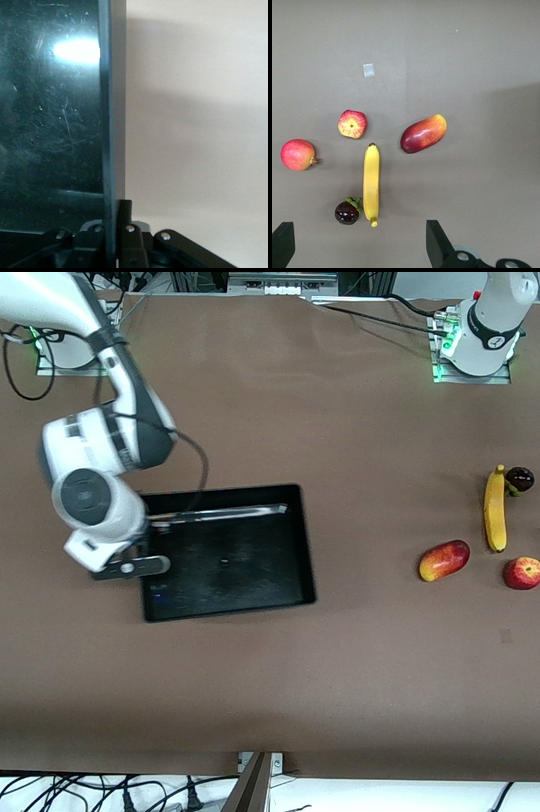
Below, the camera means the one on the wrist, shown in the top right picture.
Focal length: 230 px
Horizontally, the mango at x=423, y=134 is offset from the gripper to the right.
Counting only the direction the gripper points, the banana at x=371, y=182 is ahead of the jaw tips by 37 cm.
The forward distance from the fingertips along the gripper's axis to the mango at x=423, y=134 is 35 cm.
